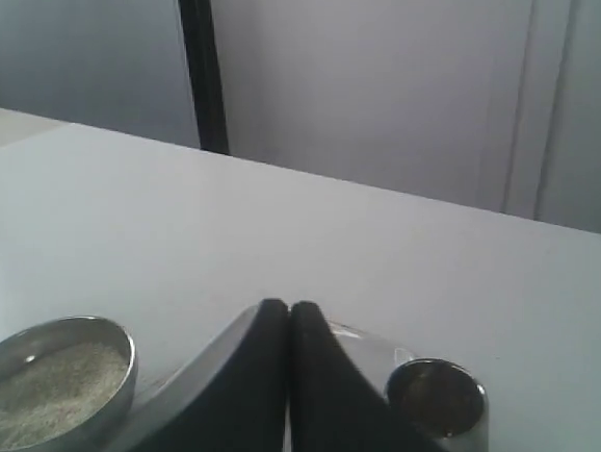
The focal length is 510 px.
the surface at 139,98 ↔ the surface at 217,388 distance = 134 cm
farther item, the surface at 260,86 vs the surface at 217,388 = The surface at 260,86
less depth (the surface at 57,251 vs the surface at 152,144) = The surface at 57,251
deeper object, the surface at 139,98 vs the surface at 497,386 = The surface at 139,98
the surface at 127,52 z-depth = 125 cm
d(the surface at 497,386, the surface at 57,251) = 58 cm
